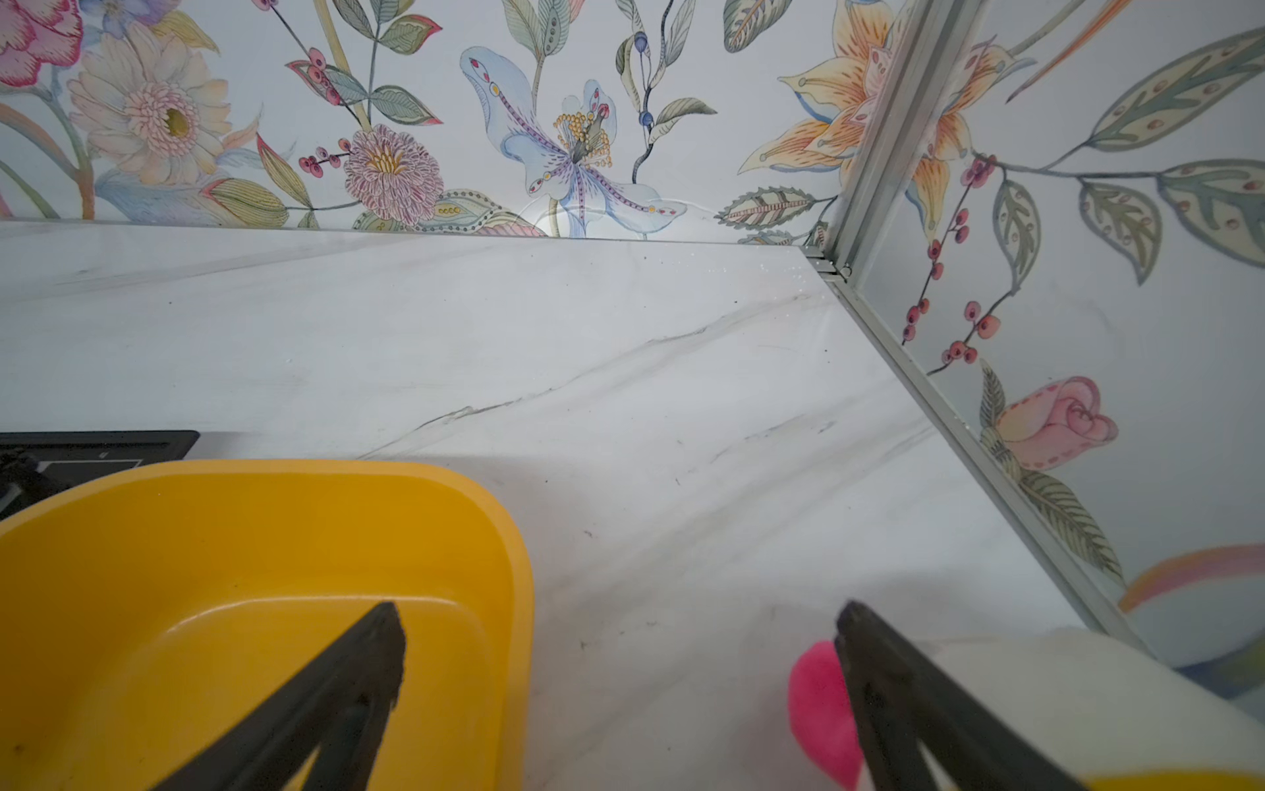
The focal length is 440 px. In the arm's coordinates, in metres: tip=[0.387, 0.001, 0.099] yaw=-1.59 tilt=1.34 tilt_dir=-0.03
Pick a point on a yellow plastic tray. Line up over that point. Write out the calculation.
Yellow plastic tray: at (186, 575)
Spot straight below the gripper: (596, 743)
Offset right in the image ~ -0.151 m
Offset up in the image ~ 0.040 m
Image right, in the arm's axes = (cos(yaw), sin(yaw)) = (cos(-1.59), sin(-1.59)) = (-0.019, -1.000)
Image up, in the arm's axes = (-sin(yaw), cos(yaw)) = (1.000, -0.019)
Move = offset right * image right + offset up * image up = -0.151 * (-0.019, -1.000) + 0.040 * (1.000, -0.019) = (0.043, 0.150) m
Goal = tip + move = (0.387, 0.001) + (0.043, 0.150) = (0.430, 0.151) m
Distance to move = sqrt(0.043**2 + 0.150**2) = 0.156 m
Lined up already (within 0.02 m)? 0.156 >= 0.02, so no
